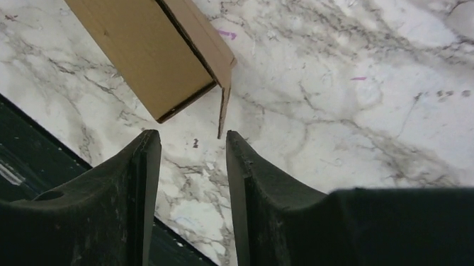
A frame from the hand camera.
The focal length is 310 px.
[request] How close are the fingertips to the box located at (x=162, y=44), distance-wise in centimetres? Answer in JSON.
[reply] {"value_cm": 6.4}
